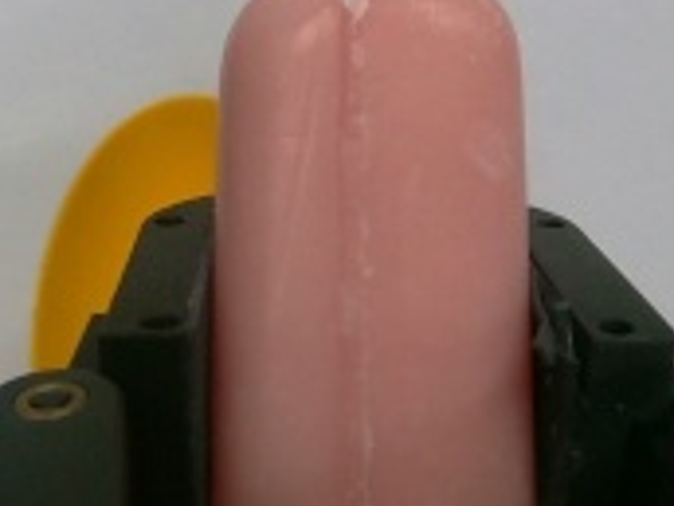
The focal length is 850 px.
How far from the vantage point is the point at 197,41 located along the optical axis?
0.773 feet

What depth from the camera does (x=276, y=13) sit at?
0.07m

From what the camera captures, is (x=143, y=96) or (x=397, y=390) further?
(x=143, y=96)

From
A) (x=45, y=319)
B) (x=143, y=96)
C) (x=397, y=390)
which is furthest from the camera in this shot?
(x=143, y=96)

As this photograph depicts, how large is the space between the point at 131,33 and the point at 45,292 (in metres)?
0.11

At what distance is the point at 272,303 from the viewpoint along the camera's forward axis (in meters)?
0.07

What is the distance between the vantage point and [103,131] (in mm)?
226

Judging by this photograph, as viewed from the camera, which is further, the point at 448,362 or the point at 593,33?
the point at 593,33

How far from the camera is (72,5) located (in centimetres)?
23.8

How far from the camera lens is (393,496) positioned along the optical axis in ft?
0.21

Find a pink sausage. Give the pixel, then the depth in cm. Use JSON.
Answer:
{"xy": [370, 390], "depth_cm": 6.7}

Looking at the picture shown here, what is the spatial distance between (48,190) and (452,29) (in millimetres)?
169

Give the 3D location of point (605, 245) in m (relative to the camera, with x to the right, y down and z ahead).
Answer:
(0.068, -0.002, 0.220)

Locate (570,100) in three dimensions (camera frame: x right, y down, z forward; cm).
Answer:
(6.2, -4.1, 23.5)

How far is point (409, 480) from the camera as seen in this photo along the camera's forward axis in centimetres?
6.6

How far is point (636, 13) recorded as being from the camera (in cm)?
24.5

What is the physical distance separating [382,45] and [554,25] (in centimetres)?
18.6

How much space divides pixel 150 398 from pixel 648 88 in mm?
200
